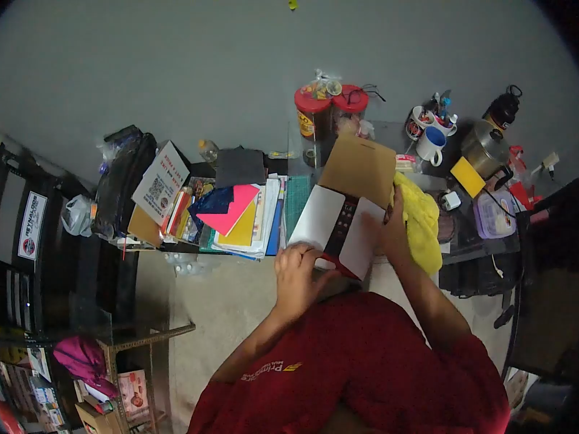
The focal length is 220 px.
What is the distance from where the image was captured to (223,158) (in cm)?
91.6

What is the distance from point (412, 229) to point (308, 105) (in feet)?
1.47

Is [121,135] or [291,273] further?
[121,135]

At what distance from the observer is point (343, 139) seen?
52.5 cm

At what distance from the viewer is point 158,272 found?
1.57 metres

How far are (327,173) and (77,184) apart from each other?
208.1 centimetres

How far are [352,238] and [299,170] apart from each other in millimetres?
553

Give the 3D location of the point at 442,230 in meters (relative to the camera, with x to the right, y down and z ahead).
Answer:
(0.620, 0.051, 0.749)

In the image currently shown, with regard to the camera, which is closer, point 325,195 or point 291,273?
point 291,273

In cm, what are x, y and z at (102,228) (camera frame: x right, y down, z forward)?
(-71.5, 3.8, 63.3)

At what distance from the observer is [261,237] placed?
79.8 cm

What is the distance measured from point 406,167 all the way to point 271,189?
0.50 meters

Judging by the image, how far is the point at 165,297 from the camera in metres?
1.51

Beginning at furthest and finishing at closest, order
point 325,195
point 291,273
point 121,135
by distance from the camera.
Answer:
1. point 121,135
2. point 325,195
3. point 291,273

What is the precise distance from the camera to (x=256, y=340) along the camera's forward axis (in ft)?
1.20

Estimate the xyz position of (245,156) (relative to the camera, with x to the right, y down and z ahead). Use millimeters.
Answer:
(-184, -257, 900)

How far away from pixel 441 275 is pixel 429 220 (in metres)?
1.10

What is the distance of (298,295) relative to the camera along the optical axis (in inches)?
14.90

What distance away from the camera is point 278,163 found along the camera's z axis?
0.96 metres

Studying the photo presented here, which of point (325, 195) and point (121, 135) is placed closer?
point (325, 195)

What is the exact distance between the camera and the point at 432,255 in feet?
1.80

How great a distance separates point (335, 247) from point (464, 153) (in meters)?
0.61

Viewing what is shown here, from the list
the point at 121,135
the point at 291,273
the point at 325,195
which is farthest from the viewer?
the point at 121,135
